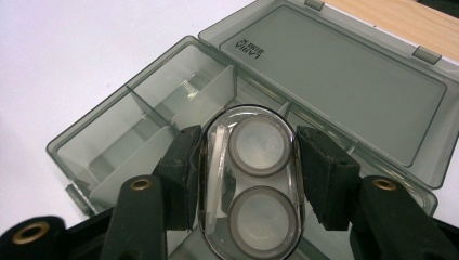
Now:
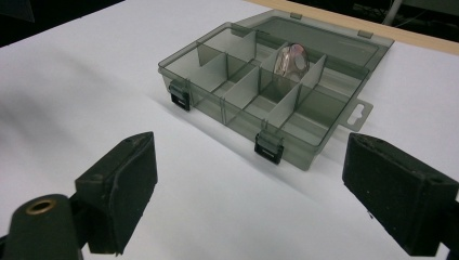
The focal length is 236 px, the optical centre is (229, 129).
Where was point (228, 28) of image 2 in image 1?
[192, 45]
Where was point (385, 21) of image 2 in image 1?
out of view
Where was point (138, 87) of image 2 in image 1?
[42, 150]
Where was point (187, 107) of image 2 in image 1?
hidden
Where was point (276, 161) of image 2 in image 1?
out of view
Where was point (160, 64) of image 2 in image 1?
[49, 147]
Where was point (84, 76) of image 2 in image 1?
out of view
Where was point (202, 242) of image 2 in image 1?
out of view
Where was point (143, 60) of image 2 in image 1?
[60, 87]
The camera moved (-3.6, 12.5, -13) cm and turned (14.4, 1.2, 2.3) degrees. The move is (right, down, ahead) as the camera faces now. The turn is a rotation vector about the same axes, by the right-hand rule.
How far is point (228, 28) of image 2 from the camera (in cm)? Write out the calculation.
In image 1: (192, 45)
Lens distortion: small
Without the rotation = (192, 45) rotated by (-14.4, -1.2, -2.3) degrees = (187, 109)
Parallax in y = 109 - 28 = 81 px
Pixels from centre = 109 - 129 = -20 px
Depth = (focal length * move down - pixels from centre * move ahead) / parallax = (236 * 12.5 - (-20) * (-13)) / 81 = (2950 - 260) / 81 = 2690 / 81 = 33.2 cm
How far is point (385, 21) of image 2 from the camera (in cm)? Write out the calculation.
In image 1: out of view, so can't triangulate
Estimated depth ≈ 141.5 cm
